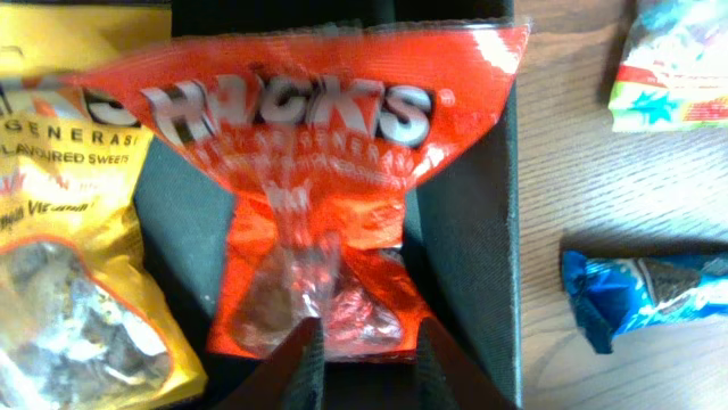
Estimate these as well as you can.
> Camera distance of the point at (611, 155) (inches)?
8.5 inches
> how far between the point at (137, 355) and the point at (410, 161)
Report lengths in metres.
0.116 metres
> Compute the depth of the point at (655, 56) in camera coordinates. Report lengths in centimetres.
17.8 centimetres
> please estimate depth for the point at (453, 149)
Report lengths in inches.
3.7 inches
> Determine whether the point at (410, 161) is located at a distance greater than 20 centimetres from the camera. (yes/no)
No
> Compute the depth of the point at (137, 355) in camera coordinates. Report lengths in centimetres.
12.8 centimetres
